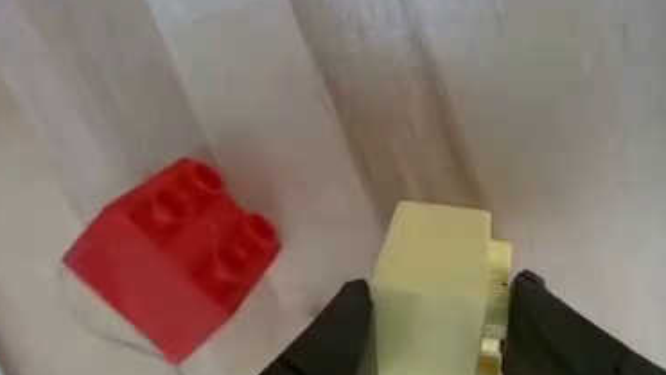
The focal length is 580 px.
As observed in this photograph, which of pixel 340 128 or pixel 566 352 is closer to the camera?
pixel 566 352

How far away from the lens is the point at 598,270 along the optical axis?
4.91 inches

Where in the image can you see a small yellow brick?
[429,316]

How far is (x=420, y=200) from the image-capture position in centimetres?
13.0

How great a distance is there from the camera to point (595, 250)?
123 millimetres

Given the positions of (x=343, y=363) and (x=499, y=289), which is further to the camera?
(x=499, y=289)

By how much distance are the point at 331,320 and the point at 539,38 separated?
68mm

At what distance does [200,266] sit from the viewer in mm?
118

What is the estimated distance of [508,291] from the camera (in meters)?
0.098

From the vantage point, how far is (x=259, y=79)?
13.1cm

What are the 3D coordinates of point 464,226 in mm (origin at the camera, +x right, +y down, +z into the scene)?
(25, 8, 111)

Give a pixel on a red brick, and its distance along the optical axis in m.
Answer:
[171,259], 0.115 m

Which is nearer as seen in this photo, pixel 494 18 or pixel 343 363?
pixel 343 363

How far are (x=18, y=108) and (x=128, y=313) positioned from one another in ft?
0.208

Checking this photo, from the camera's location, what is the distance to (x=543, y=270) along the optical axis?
0.128 metres

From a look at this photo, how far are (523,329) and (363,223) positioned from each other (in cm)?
5.8

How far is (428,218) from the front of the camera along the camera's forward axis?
114 millimetres

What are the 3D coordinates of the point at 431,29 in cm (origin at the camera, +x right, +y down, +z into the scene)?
(2.0, -3.1, 11.7)

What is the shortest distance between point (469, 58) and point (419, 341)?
5.7 cm
